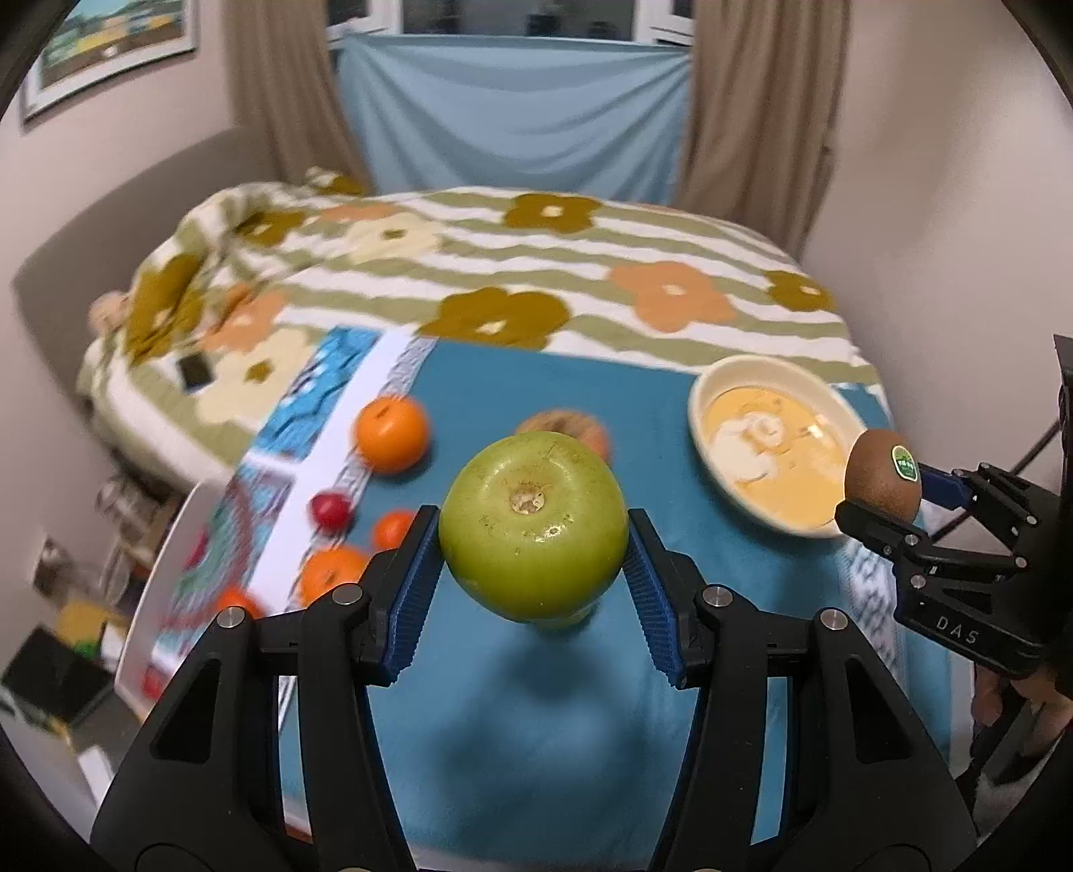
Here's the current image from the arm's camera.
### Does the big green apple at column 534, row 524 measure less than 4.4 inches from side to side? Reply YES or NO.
YES

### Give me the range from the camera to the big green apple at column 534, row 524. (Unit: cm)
About 9.7 centimetres

